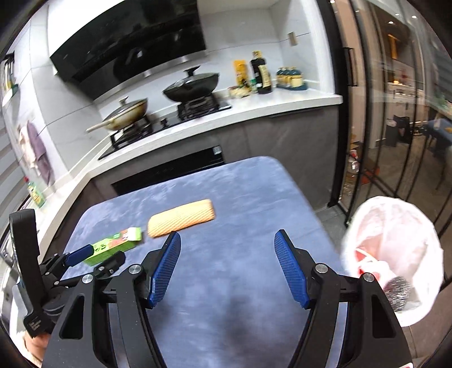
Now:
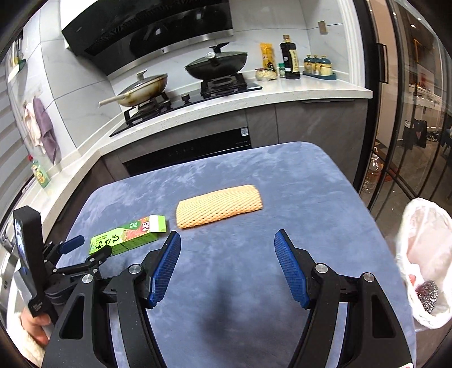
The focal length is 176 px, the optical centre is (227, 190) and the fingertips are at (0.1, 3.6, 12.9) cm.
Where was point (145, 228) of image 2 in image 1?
[124, 238]
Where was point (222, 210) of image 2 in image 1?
[182, 221]
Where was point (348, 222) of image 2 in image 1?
[290, 226]
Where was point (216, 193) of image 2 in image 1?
[179, 207]
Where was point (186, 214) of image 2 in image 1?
[155, 225]
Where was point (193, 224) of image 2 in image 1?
[160, 233]
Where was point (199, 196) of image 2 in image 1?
[167, 211]
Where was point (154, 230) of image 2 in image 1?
[132, 238]
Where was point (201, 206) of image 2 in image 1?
[167, 219]
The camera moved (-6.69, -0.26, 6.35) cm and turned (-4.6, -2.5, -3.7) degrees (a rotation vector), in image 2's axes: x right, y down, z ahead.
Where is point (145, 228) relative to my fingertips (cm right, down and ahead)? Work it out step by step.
Match in image 1: (124, 238)
Lens distortion: too large to triangulate
Depth by eye: about 25.3 cm
Right of the camera: about -13.0 cm
Down from the camera: about 6.1 cm
From the fingertips = (right, down, depth) - fingertips = (-13.0, 6.1, 25.3) - (0.1, 3.6, 12.9) = (-13.1, 2.5, 12.4) cm
Is that point where the fingertips would close? no
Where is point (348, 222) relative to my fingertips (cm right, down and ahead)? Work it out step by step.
Match in image 1: (290, 226)
Lens distortion: too large to triangulate
Depth by eye: about 21.3 cm
Right of the camera: about 18.0 cm
Down from the camera: about 4.8 cm
From the fingertips = (right, down, depth) - fingertips = (18.0, 4.8, 21.3) - (0.1, 3.6, 12.9) = (17.9, 1.2, 8.4) cm
Is that point where the fingertips would close? no
